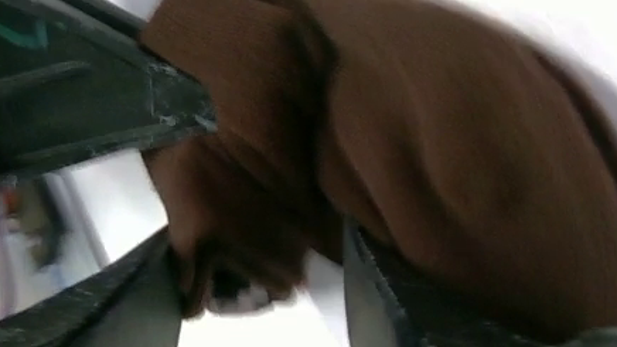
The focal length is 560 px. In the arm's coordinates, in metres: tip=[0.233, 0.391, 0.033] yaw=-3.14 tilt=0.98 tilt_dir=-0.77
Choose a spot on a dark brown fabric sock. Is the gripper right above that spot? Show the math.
Dark brown fabric sock: pixel (385, 106)
Going straight down, the gripper lands at: (266, 236)
Offset right in the picture ≈ 0.036 m
Offset up in the picture ≈ 0.039 m
Picture right, in the arm's axes = (cos(yaw), sin(yaw)) = (cos(-3.14), sin(-3.14)) = (-1.000, -0.002)
Picture up, in the arm's axes = (-sin(yaw), cos(yaw)) = (0.002, -1.000)
Move = offset right × picture right + offset up × picture up = 0.036 × (-1.000, -0.002) + 0.039 × (0.002, -1.000) = (-0.036, -0.039) m
Target = tip + move = (0.233, 0.391) + (-0.036, -0.039) = (0.197, 0.352) m
Distance to move = √((-0.036)² + (-0.039)²) = 0.053 m
Lined up (within 0.02 m)? 0.053 ≥ 0.02, so no
